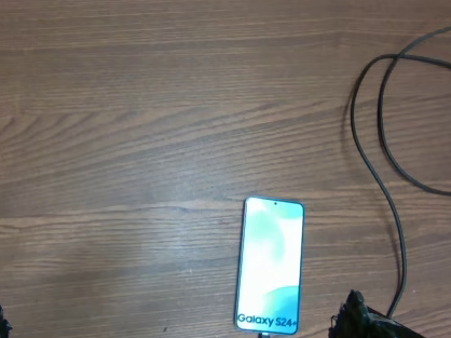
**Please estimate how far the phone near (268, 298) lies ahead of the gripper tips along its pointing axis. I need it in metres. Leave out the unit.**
0.247

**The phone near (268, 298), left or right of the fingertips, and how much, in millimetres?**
108 to the right

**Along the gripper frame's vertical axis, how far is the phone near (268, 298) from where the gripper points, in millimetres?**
219 down

